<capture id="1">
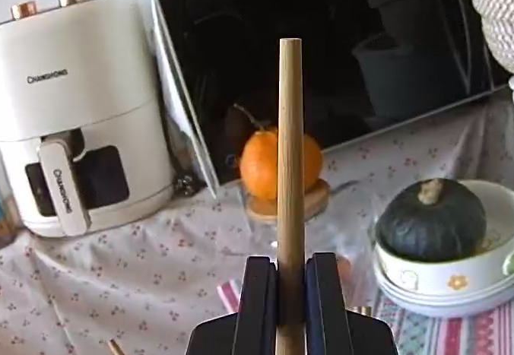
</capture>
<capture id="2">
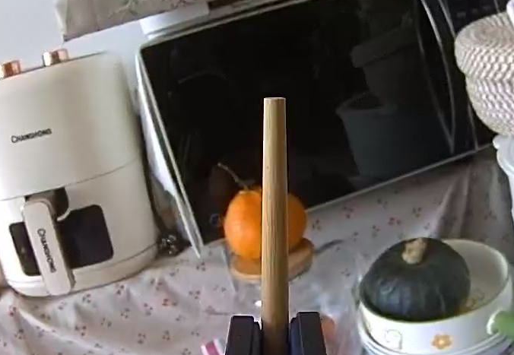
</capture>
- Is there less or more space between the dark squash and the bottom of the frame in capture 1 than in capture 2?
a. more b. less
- a
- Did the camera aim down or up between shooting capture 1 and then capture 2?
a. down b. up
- b
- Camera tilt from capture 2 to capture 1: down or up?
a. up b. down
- b
